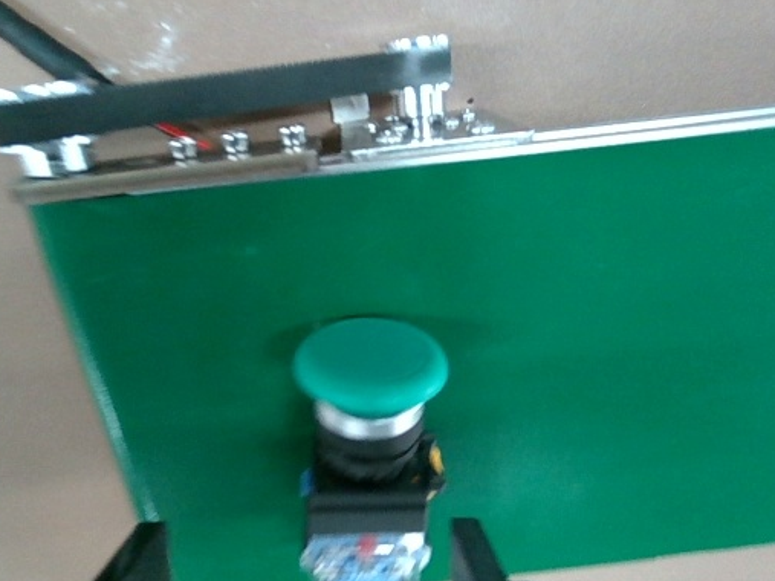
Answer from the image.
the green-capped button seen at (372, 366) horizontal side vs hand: Right.
